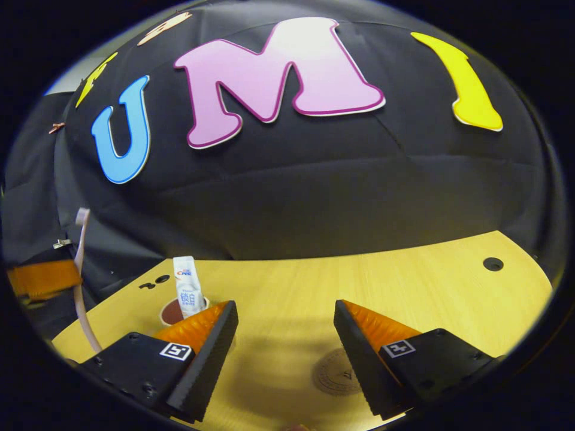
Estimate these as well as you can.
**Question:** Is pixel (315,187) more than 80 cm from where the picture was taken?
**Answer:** no

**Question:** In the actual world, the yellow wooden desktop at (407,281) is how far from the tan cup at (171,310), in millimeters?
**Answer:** 402 mm

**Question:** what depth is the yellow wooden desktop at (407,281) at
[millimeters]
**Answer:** 291 mm

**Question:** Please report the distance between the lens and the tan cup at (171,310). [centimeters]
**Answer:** 20.6 cm

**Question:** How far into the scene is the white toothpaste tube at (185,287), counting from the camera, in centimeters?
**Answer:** 21.6 cm

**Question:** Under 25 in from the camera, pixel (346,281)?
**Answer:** yes

